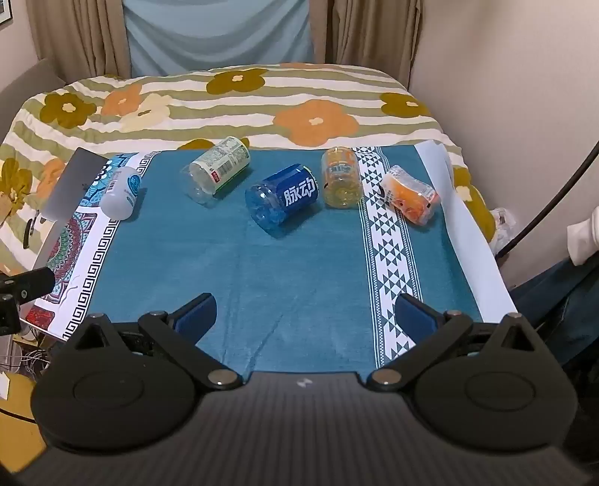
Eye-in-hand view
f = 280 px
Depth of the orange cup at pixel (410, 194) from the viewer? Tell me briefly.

About 36.7 centimeters.

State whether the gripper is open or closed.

It is open.

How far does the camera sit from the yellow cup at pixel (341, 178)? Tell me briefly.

I'd say 37.5 centimeters.

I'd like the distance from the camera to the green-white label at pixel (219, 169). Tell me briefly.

It's about 39.2 centimeters away.

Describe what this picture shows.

A black gripper with two blue-padded fingers faces a table with a teal patterned cloth holding several containers and an orange-and-clear item, with a flower-patterned bed behind it.

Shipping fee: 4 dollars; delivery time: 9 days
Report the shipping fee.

The shipping fee is 4 dollars.

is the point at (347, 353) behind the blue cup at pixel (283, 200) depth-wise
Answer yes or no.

no

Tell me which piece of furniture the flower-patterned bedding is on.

The flower-patterned bedding is on the bed.

